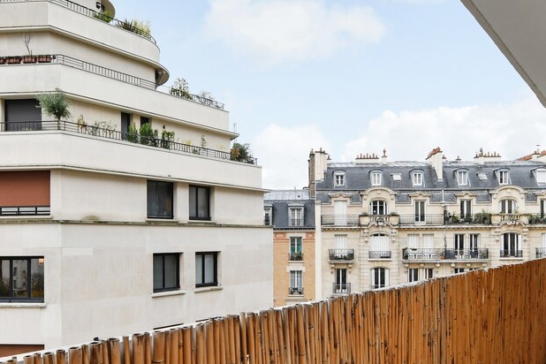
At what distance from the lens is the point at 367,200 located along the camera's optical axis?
1087 inches

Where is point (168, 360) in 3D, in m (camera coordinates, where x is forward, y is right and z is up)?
(1.15, -0.25, -0.43)

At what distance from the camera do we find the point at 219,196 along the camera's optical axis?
19.7 meters

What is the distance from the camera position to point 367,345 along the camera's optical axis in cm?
190

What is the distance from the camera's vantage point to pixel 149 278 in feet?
52.7

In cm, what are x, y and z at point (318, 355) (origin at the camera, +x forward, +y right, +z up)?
(165, 16, -60)

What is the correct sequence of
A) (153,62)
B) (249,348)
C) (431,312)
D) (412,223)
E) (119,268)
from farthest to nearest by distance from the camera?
(412,223) > (153,62) > (119,268) > (431,312) > (249,348)

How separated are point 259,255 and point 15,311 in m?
9.95

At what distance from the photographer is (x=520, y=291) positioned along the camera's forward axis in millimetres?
3863

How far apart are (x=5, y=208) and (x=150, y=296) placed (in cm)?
509

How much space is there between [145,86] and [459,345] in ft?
58.7

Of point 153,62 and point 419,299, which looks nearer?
point 419,299

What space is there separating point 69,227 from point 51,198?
118 cm

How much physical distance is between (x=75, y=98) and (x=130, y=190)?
3345 millimetres

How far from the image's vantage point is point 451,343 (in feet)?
8.48

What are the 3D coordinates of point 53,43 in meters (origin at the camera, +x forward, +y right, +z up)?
(17.31, -7.34, 4.52)

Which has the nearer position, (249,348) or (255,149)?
(249,348)

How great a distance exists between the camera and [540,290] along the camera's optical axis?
451cm

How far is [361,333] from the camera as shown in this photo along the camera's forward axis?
187 centimetres

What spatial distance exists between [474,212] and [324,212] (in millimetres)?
8136

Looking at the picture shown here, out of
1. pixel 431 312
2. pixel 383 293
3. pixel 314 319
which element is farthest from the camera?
pixel 431 312

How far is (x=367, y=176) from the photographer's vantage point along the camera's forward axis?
93.9 ft

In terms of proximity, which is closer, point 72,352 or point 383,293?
point 72,352
